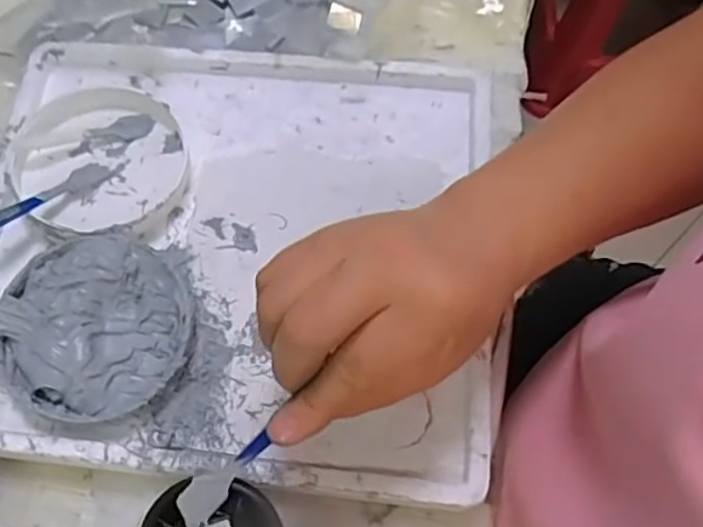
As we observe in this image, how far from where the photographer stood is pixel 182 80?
1.392ft

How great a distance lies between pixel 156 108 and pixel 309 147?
91mm

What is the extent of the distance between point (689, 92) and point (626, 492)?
20.2cm

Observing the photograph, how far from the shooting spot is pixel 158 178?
1.265 feet

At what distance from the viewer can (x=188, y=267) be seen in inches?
14.25

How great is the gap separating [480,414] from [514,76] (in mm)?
233

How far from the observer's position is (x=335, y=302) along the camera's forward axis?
25.0cm

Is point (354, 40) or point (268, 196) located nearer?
point (268, 196)

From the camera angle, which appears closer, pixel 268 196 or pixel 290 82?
pixel 268 196

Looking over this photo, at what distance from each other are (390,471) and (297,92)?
9.07 inches

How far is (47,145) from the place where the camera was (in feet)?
1.25

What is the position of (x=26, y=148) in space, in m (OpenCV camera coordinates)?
(-0.185, -0.065, 0.376)

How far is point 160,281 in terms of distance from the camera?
0.35m

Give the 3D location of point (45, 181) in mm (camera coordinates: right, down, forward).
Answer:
(-177, -47, 382)

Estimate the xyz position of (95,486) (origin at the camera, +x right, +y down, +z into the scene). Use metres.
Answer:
(-0.127, 0.110, 0.315)

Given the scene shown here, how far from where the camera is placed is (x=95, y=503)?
12.24 inches

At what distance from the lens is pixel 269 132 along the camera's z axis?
409 mm

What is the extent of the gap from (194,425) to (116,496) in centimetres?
5.3

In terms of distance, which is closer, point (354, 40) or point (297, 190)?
point (297, 190)

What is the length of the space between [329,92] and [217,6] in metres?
0.11

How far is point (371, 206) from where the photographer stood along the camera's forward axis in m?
0.39
